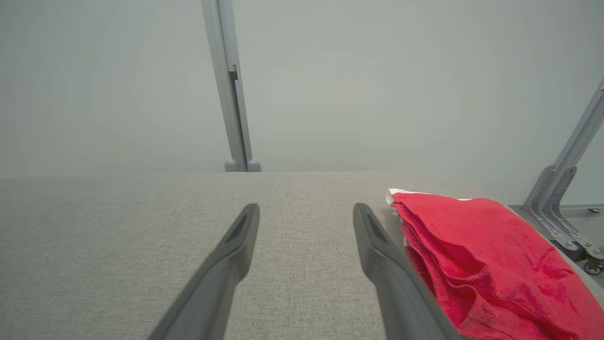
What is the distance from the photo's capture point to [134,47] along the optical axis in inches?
22.32

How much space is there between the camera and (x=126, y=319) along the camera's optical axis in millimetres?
180

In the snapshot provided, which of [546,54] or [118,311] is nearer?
[118,311]

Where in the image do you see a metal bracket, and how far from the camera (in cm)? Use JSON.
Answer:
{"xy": [561, 193], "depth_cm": 70.8}

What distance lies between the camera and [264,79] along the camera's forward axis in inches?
23.74

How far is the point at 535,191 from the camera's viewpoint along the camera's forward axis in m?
0.73

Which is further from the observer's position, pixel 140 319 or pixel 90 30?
pixel 90 30

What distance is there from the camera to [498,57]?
55.6 centimetres

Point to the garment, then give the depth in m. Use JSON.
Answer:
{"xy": [476, 255], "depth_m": 0.160}

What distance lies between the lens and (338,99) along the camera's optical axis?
62.6 cm

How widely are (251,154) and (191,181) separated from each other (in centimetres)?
36.4

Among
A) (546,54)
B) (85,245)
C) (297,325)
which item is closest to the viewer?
(297,325)

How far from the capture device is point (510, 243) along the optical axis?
0.667 feet

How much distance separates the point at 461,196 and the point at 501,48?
481mm

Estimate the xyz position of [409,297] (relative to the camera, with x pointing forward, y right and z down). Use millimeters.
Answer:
(65, 30, 30)

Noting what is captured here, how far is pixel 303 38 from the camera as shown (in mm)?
550

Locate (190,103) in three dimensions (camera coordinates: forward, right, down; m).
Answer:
(0.643, -0.306, -0.238)

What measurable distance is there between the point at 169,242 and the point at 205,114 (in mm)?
508

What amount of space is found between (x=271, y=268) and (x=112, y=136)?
0.76 m
